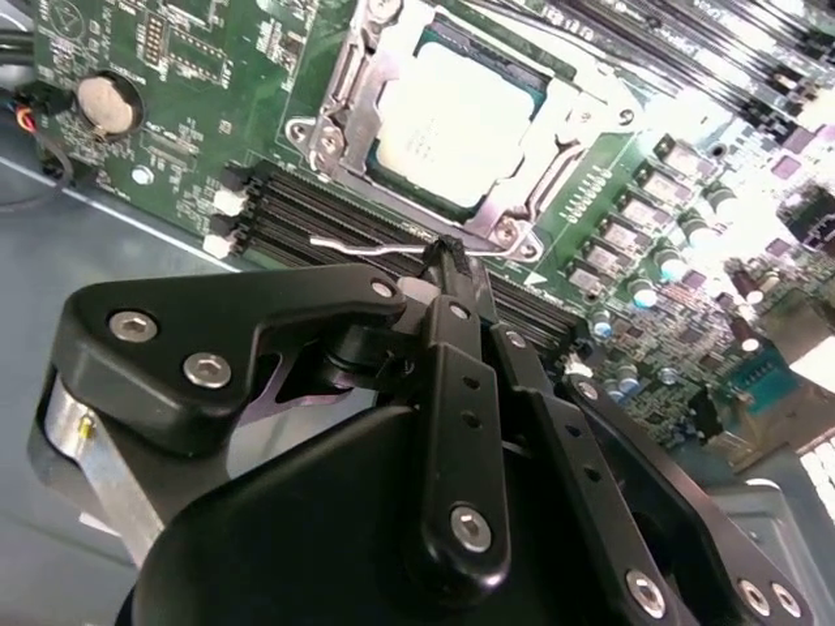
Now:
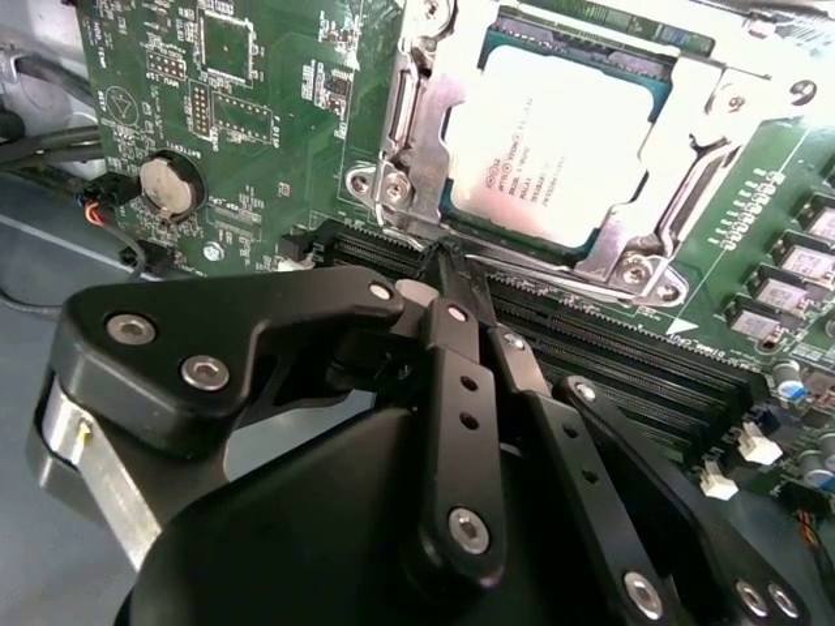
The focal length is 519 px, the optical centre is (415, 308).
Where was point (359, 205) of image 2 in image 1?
[294, 151]
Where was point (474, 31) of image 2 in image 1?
[413, 26]
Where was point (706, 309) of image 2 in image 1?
[553, 267]
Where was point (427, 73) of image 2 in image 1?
[370, 51]
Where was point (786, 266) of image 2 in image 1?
[606, 237]
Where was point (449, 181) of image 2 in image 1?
[376, 141]
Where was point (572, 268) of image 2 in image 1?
[462, 224]
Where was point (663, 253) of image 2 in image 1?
[528, 219]
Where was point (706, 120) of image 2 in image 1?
[566, 125]
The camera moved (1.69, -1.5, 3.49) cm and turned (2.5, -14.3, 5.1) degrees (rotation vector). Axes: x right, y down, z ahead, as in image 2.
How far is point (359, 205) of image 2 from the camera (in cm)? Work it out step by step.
Same point in image 1: (294, 151)
Lens distortion: small
With the camera's turn undone = (294, 151) rotated by (-2.5, 14.3, -5.1) degrees = (414, 185)
Disparity in x = 414 - 359 = 55 px
Pixels from centre = 414 - 415 = -1 px
Depth = (focal length · move right - pixels from centre · move ahead) / disparity = (519 · 1.69 - (-1) · 3.49) / 55 = (877.11 - (-3.49)) / 55 = 880.6 / 55 = 16.0 cm
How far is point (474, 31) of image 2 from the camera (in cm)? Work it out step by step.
Same point in image 1: (413, 26)
Lens distortion: small
With the camera's turn undone = (413, 26) rotated by (-2.5, 14.3, -5.1) degrees = (519, 44)
Disparity in x = 519 - 474 = 45 px
Pixels from centre = 519 - 415 = 104 px
Depth = (focal length · move right - pixels from centre · move ahead) / disparity = (519 · 1.69 - 104 · 3.49) / 45 = (877.11 - 362.96) / 45 = 514.15 / 45 = 11.4 cm
